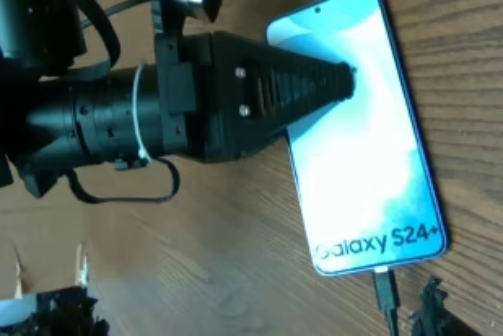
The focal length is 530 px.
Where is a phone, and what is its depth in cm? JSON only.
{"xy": [375, 225], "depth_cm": 30.0}
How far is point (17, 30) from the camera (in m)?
0.278
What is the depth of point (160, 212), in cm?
61.5
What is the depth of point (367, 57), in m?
0.304
